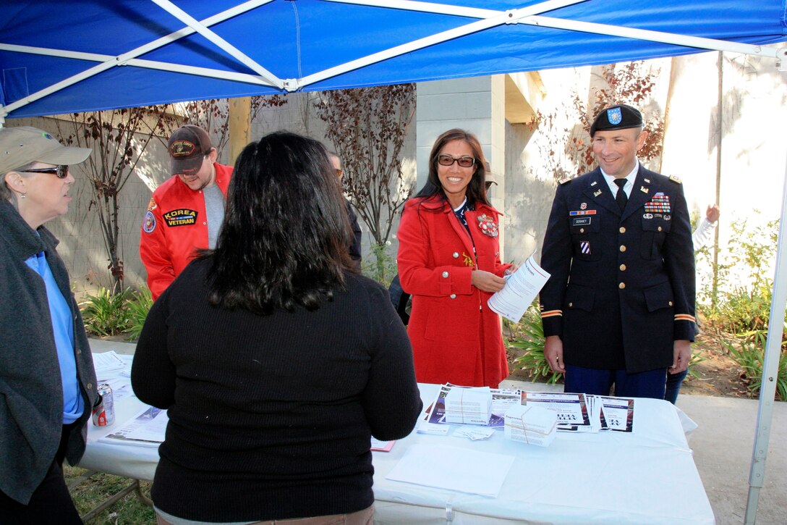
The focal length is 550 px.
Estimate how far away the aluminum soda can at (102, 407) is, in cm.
206.6
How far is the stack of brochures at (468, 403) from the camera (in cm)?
197.6
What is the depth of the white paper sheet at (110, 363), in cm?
278.0
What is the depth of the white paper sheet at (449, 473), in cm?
164.1
